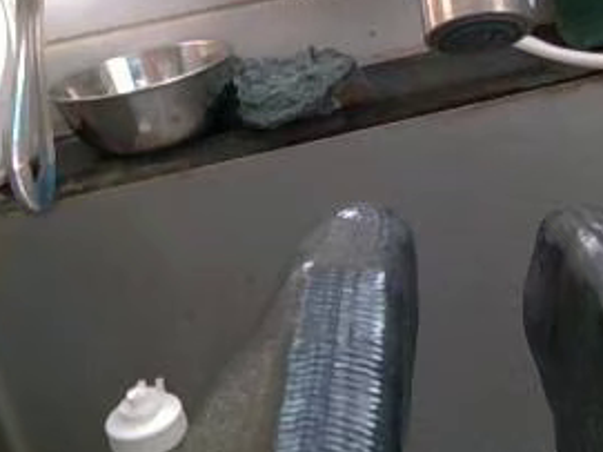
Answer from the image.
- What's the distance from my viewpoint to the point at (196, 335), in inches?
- Somewhere near 17 inches.
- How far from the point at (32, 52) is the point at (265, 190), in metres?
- roughly 0.12 metres
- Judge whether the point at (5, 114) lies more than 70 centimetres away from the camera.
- No
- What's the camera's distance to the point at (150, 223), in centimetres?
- 41 centimetres, roughly.
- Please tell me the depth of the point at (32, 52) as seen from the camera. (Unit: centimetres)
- Roughly 41 centimetres from the viewpoint.
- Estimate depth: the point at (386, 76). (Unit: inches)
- Maybe 17 inches.
